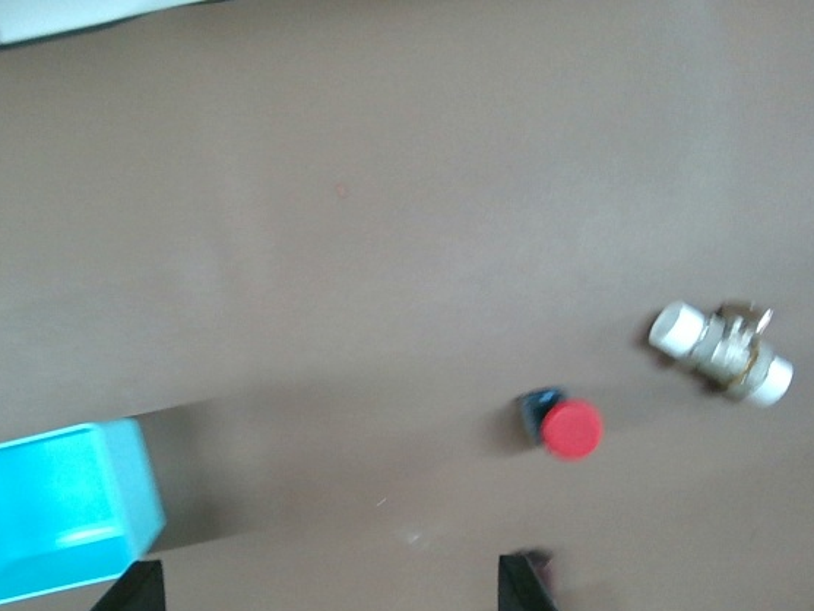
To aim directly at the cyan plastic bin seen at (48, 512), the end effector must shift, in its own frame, down.
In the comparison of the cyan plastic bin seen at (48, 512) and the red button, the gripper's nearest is the red button.
